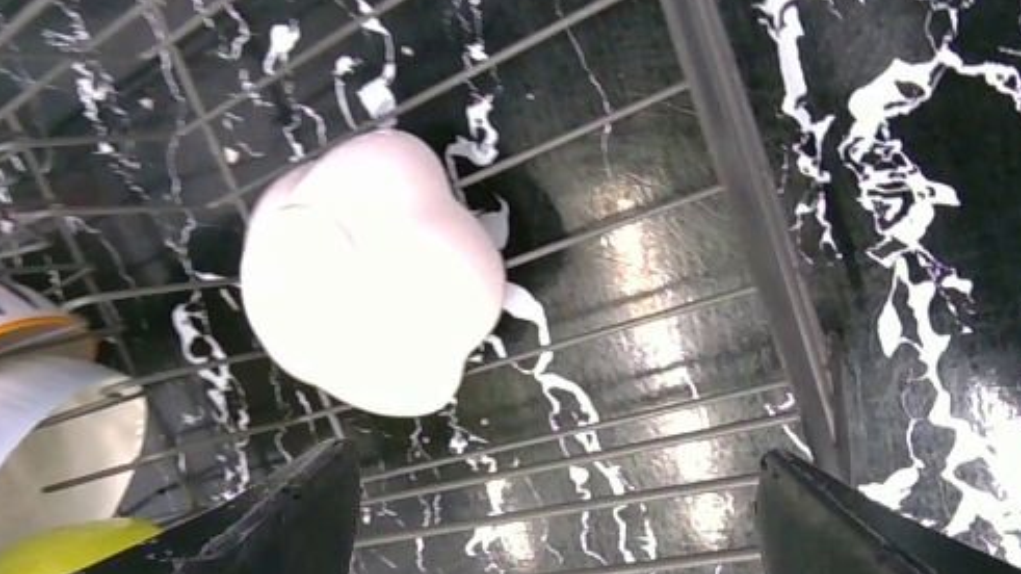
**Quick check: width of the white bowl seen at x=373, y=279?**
7.7 centimeters

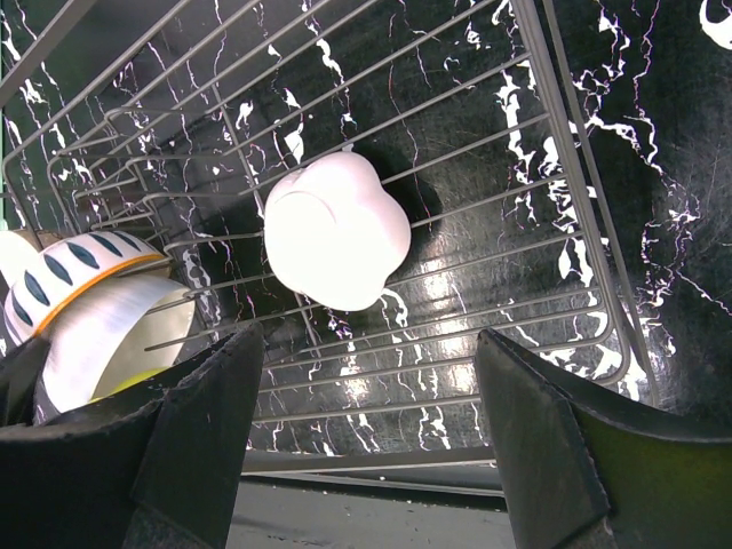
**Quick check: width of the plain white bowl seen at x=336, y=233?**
8.5 centimeters

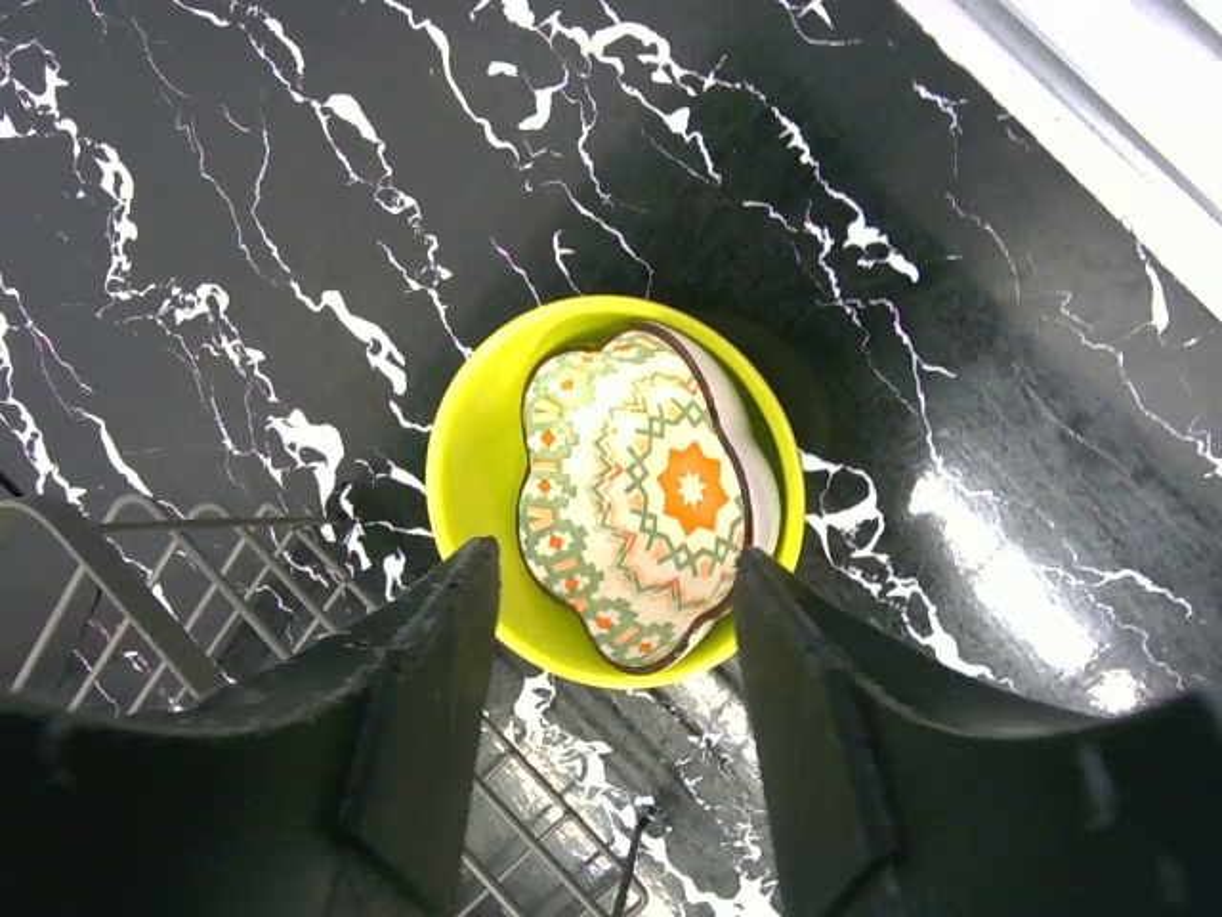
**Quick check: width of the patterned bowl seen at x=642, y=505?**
7.7 centimeters

